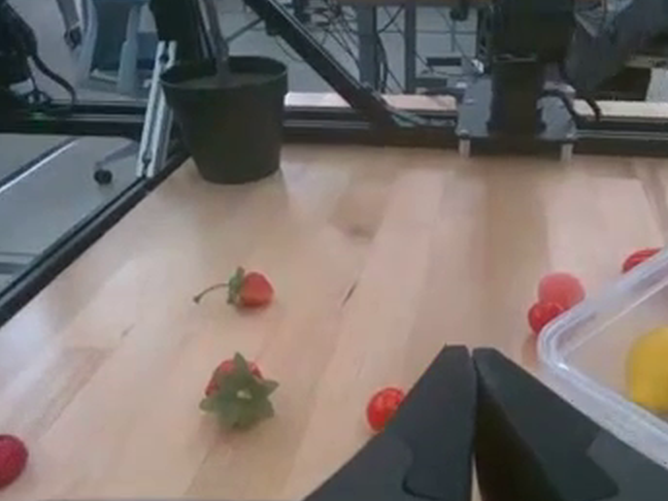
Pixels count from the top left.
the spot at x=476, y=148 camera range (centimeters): 66.7
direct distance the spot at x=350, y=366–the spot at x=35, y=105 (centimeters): 61.8
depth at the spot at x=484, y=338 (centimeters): 40.0
